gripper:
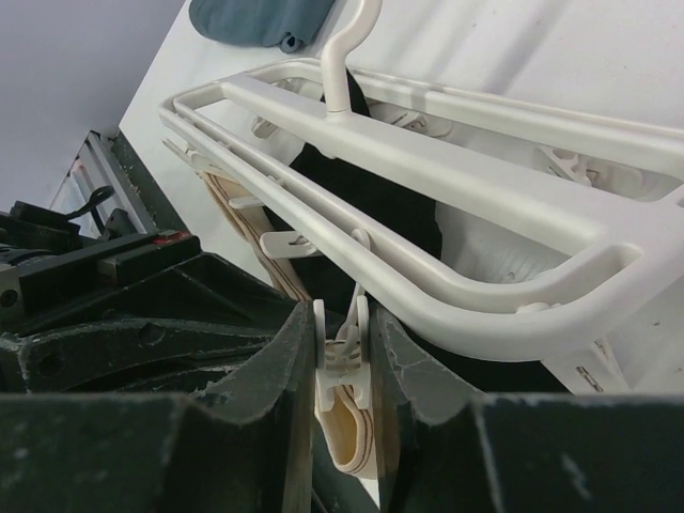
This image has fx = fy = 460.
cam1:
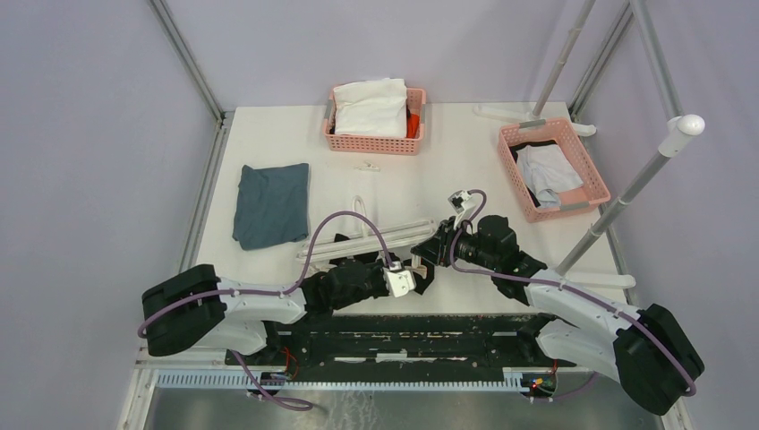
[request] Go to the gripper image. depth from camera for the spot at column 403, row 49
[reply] 338 mm
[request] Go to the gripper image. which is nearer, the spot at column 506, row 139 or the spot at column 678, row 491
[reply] The spot at column 678, row 491
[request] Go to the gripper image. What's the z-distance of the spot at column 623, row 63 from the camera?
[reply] 239 mm
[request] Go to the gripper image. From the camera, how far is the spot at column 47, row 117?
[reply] 649 mm
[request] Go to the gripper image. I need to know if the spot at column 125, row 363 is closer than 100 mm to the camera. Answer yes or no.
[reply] No
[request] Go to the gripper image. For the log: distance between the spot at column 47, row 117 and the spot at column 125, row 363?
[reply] 633 mm
